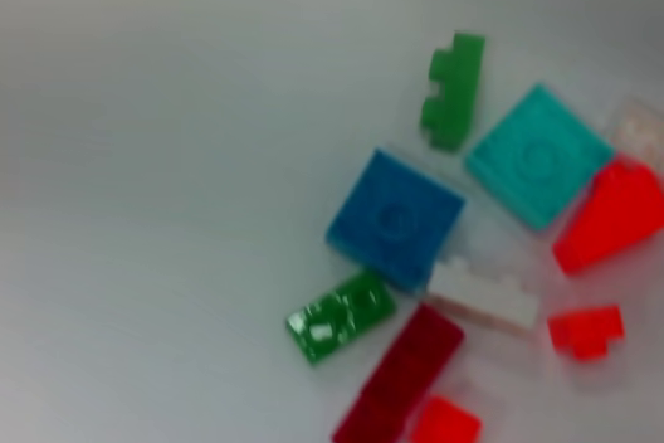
Q1. How wide does the hand have to open to take the blue block near (396,218), in m?
A1. 0.032 meters.

Q2. Looking at this photo, what's the depth of the teal block near (538,156), in m?
A2. 0.234 meters.

Q3. What's the teal block near (538,156)'s width, in m?
A3. 0.032 meters.

